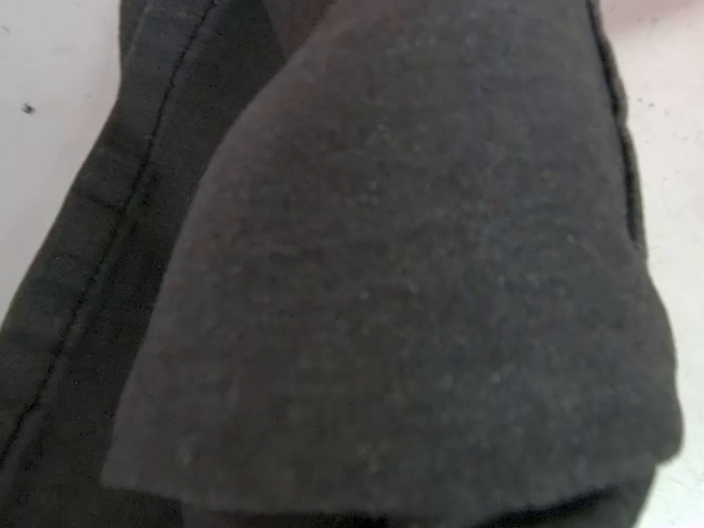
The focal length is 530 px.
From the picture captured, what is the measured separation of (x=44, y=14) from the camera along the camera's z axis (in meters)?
0.223

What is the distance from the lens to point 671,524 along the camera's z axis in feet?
0.547

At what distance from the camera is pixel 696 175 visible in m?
0.191

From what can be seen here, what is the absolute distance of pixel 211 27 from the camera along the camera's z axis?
0.194 m

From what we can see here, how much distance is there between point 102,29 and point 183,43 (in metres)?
0.045

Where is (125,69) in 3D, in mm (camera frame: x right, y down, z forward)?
(-76, -65, 200)

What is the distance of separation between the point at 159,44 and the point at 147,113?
2.3 cm

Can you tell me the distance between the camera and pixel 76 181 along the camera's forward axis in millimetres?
197

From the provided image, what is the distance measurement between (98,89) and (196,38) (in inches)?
1.74

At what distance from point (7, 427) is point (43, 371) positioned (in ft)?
0.049

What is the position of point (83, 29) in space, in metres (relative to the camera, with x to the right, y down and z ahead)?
(-0.100, -0.086, 0.220)

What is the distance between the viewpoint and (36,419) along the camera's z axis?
183mm

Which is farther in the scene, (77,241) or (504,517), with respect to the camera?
(77,241)

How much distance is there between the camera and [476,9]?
0.074 meters

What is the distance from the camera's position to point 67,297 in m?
0.191

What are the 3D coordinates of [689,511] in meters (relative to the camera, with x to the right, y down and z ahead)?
(0.111, 0.077, 0.167)

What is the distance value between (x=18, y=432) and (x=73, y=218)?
0.059m

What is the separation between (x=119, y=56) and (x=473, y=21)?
0.594 ft

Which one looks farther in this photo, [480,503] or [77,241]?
[77,241]

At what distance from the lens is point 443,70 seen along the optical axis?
7.2 cm
